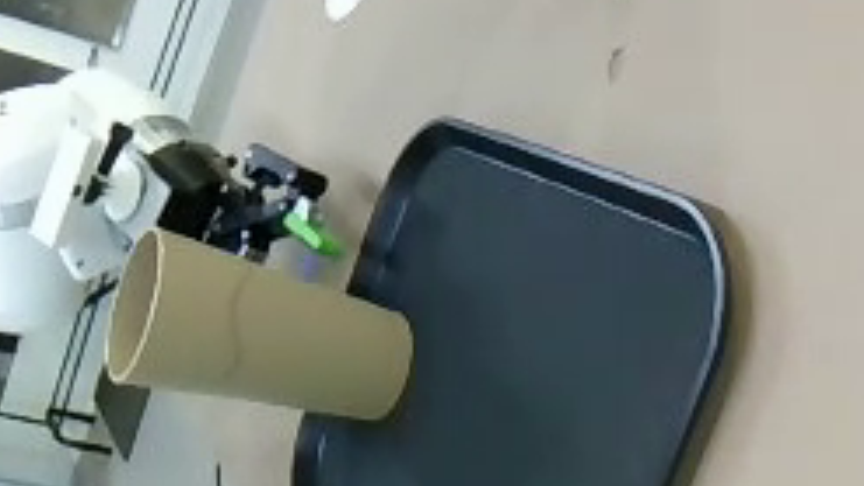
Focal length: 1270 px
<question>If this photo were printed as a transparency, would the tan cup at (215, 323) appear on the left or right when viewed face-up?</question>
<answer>Left.</answer>
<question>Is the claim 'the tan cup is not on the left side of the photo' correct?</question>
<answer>No.</answer>
